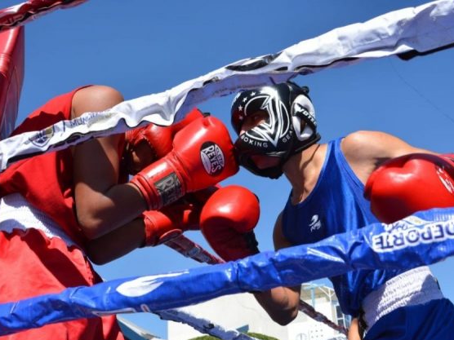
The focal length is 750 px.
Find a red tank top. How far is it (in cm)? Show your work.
Location: (47, 171)
Edge pixels: (46, 103), (77, 243)
Size in pixels = sqrt((77 - 46)**2 + (243 - 103)**2) = 143 px
Physical size ~ 38.8 cm
Depth = focal length * physical size / size in pixels = 750 * 38.8 / 143 = 203.5 cm
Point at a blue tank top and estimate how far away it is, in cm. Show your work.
Location: (332, 220)
Edge pixels: (327, 143), (357, 313)
Size in pixels = sqrt((357 - 327)**2 + (313 - 143)**2) = 173 px
Physical size ~ 51.3 cm
Depth = focal length * physical size / size in pixels = 750 * 51.3 / 173 = 222.4 cm
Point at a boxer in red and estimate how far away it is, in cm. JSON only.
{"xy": [61, 254], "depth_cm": 199.6}
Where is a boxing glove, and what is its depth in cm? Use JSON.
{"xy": [420, 184], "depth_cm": 168.7}
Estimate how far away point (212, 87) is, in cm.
189.0
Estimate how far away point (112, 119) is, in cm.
190.9
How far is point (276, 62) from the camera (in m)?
1.82
